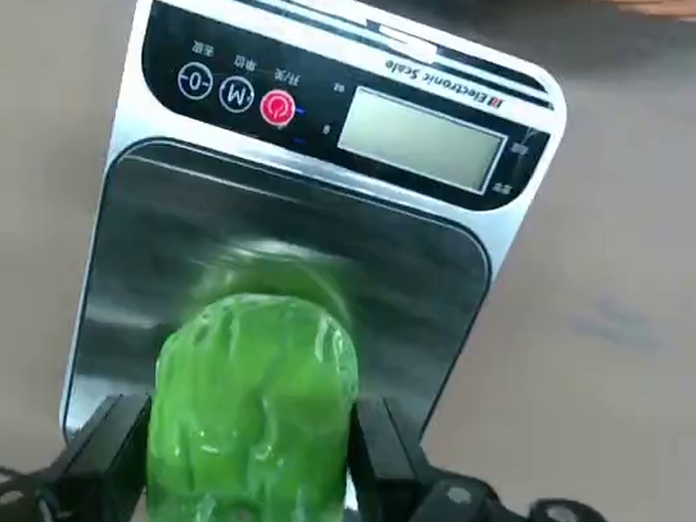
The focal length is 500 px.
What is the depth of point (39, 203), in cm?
20.1
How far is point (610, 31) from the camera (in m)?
0.175
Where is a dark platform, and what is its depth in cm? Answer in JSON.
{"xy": [388, 291], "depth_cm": 18.2}
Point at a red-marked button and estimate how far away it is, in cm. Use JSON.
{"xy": [279, 109], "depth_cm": 16.8}
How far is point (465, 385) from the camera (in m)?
0.224
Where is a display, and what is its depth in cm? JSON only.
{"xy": [423, 139], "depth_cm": 17.0}
